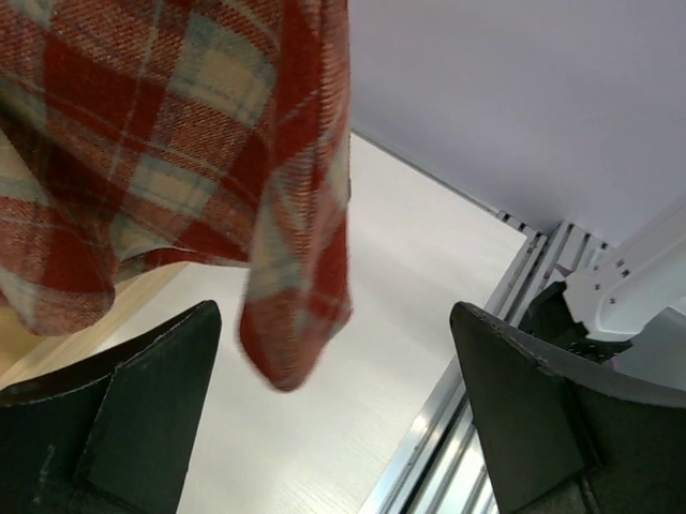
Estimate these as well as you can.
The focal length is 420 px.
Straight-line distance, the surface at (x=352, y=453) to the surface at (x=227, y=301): 22 cm.
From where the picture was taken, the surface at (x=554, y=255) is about 65 cm away.
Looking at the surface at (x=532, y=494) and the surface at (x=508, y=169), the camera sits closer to the surface at (x=532, y=494).
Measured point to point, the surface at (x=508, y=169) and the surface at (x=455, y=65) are 19 cm apart.
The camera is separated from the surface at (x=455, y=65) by 65 cm.
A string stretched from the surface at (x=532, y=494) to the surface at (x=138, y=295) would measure 48 cm.
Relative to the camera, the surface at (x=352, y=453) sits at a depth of 42 cm.
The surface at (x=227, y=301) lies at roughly 50 cm from the camera.
